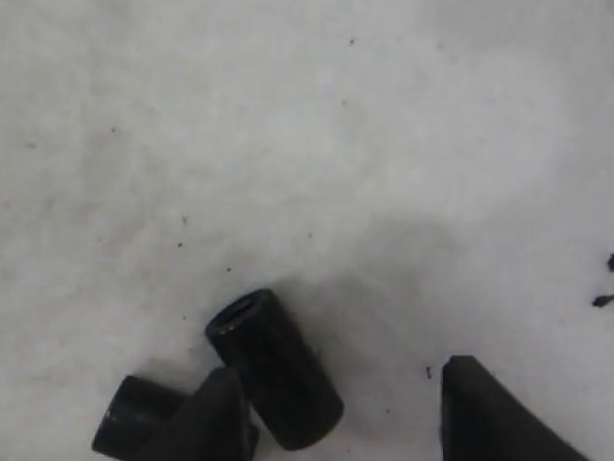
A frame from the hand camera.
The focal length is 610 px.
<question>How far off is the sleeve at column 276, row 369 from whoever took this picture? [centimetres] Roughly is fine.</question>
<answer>The sleeve at column 276, row 369 sits about 14 centimetres away.</answer>
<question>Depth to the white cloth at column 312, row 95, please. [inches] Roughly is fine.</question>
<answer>About 5 inches.</answer>
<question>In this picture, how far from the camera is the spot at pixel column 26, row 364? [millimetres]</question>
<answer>Close to 149 millimetres.</answer>
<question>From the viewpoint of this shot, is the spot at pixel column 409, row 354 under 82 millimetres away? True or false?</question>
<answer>false</answer>
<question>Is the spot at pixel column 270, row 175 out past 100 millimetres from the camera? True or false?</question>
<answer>true</answer>
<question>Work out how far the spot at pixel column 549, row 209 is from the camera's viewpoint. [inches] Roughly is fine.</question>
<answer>6 inches, roughly.</answer>
